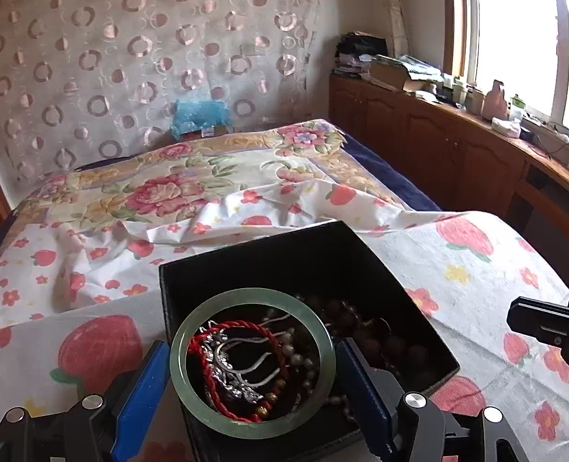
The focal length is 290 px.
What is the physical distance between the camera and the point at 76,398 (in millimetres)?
134

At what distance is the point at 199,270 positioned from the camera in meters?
0.169

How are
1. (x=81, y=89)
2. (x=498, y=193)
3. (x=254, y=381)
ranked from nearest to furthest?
(x=254, y=381) < (x=498, y=193) < (x=81, y=89)

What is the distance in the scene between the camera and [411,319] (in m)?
0.143

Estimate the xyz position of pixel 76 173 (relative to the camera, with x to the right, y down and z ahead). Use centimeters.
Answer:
(-87.8, -28.3, 99.9)

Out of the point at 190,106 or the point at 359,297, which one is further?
the point at 190,106

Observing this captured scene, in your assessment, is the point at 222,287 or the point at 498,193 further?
the point at 498,193

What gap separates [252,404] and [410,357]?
8.9cm

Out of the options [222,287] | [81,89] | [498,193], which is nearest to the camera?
[222,287]

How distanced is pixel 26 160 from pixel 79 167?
81.3 centimetres

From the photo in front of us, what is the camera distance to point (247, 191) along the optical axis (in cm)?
87.6

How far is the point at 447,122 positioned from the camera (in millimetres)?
1190

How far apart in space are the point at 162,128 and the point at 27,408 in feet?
6.198

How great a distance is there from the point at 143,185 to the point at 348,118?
1.505 metres

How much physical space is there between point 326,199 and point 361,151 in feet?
1.689

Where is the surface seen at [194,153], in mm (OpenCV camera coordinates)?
(-361, -325, 1123)

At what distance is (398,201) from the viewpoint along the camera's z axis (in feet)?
2.879

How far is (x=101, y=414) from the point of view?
55 mm

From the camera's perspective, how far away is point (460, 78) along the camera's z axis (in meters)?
1.370

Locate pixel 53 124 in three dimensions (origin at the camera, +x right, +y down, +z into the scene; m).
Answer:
(-1.417, -0.746, 1.316)

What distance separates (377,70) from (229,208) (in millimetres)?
1392

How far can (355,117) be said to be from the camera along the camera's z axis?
1855 mm

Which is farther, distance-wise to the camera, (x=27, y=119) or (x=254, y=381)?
(x=27, y=119)
